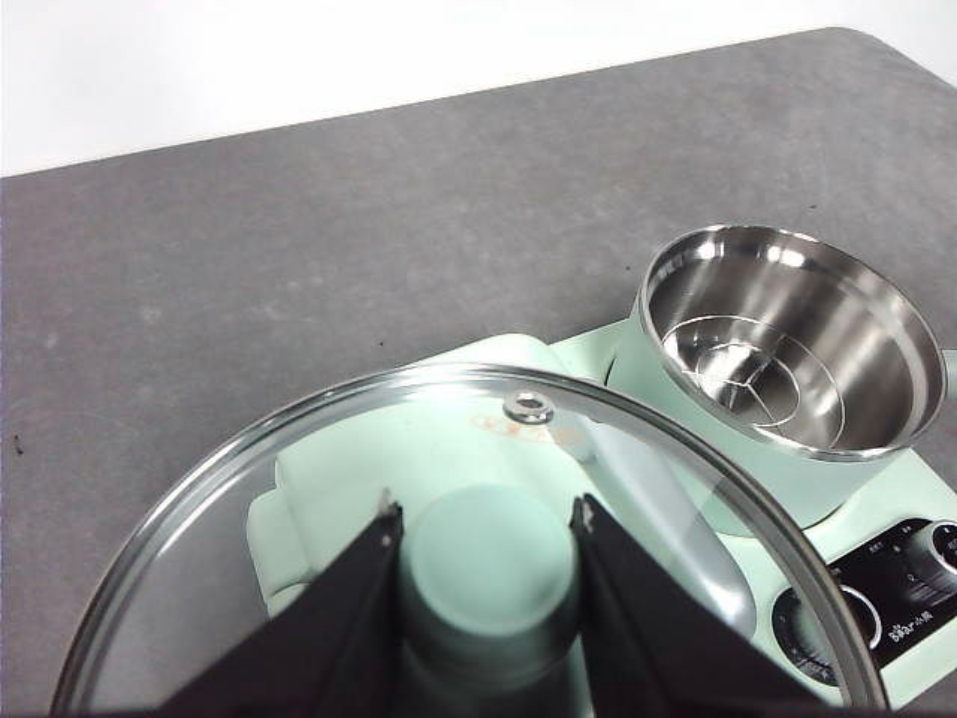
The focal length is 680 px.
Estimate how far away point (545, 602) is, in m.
0.10
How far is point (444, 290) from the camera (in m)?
0.54
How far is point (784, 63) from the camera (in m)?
0.84
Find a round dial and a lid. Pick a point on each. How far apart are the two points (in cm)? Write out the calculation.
Round dial: pixel (932, 549), depth ≈ 35.8 cm
Lid: pixel (486, 452), depth ≈ 18.0 cm
Offset across the image ≈ 24.5 cm
Depth offset = 35.8 − 18.0 = 17.8 cm
Total distance = √(offset across the image² + depth offset²) = √(24.5² + 17.8²) = 30.3 cm
